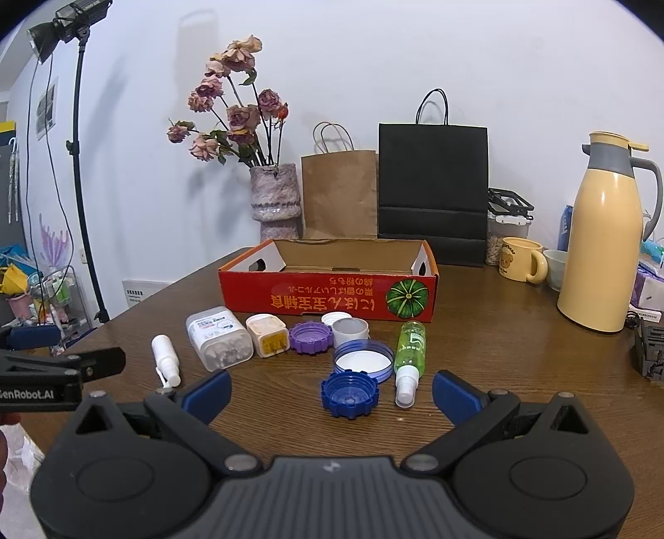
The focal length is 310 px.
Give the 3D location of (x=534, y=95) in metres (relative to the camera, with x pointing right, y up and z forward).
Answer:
(0.527, 0.537, 0.544)

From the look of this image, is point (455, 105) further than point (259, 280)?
Yes

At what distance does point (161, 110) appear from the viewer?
0.852 meters

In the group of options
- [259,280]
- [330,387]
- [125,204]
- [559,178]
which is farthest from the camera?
[125,204]

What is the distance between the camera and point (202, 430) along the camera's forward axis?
0.066 meters

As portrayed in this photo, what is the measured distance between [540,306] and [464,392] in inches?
19.06

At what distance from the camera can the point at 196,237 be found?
1.021 meters

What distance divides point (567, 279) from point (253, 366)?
1.662ft

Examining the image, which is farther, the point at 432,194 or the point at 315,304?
the point at 432,194

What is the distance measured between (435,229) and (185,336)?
0.563 m

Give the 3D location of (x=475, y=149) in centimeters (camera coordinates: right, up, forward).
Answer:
(31.6, 33.4, 57.4)

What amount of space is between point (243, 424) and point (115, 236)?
4.447 ft

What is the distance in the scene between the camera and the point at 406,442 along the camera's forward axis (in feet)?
0.773

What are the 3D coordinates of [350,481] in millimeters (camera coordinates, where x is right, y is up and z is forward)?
(3, -34, 50)

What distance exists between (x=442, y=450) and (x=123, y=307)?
168.2cm

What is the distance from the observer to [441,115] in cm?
65.5

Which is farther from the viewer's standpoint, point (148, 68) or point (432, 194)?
point (148, 68)

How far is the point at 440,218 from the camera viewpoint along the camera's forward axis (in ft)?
2.164

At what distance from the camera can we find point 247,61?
46.4 cm

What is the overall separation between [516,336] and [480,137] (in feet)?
1.499

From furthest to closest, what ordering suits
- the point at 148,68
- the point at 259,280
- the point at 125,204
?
1. the point at 125,204
2. the point at 148,68
3. the point at 259,280

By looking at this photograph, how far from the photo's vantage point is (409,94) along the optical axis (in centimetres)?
65.4

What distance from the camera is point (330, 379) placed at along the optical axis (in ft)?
0.967
